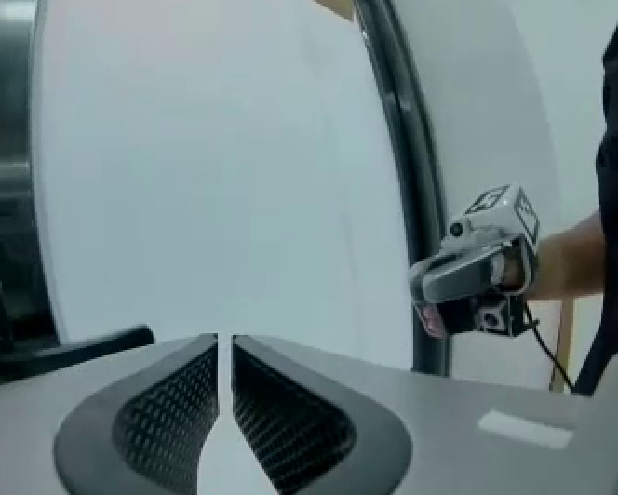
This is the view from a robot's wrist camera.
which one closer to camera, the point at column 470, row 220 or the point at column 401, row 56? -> the point at column 470, row 220
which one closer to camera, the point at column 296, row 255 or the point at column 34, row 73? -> the point at column 34, row 73
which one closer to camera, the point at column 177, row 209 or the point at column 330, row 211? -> the point at column 177, row 209
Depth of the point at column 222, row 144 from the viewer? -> 0.286m
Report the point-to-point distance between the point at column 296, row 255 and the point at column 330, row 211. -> 0.102m
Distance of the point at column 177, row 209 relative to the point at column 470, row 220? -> 0.306m
